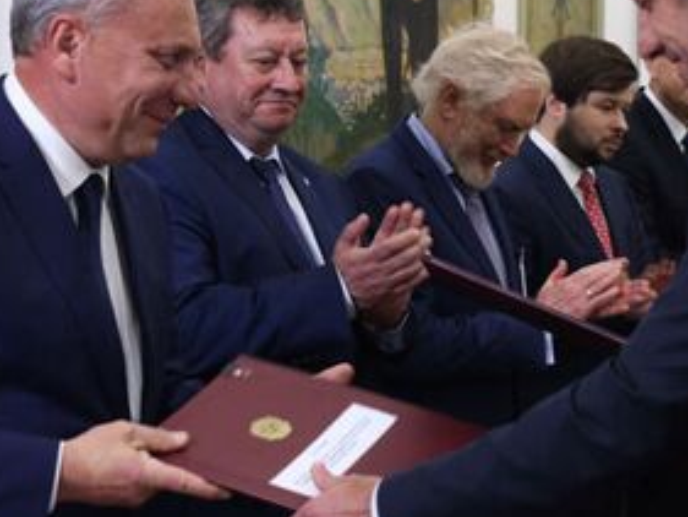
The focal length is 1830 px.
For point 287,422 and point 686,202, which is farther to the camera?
point 686,202

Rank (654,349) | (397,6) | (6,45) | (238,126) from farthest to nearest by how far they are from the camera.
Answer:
(397,6) > (6,45) > (238,126) > (654,349)

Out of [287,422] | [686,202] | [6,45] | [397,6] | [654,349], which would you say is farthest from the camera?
[397,6]

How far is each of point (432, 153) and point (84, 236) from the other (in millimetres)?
2043

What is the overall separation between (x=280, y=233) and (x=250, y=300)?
0.31 metres

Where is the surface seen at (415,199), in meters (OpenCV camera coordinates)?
(0.18, -0.15, 4.74)

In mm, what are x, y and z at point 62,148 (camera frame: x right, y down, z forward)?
(-448, -176, 2940)

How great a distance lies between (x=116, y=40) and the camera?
298 cm

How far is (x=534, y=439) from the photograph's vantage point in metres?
2.67

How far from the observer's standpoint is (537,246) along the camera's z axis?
207 inches

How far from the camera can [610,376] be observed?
8.59ft

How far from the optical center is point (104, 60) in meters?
2.97

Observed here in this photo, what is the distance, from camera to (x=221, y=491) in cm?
283

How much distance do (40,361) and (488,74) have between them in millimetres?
2372

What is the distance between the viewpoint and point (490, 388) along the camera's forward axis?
4.74 m

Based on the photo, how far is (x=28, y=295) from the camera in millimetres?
2752

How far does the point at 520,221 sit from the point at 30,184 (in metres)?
2.61

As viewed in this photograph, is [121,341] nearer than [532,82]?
Yes

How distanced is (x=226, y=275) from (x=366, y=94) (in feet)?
10.2

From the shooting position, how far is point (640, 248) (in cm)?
573

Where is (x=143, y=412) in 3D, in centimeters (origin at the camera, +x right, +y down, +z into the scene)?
(-33, 25, 302)

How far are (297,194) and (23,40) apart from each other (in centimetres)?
137

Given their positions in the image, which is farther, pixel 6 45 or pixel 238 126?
pixel 6 45
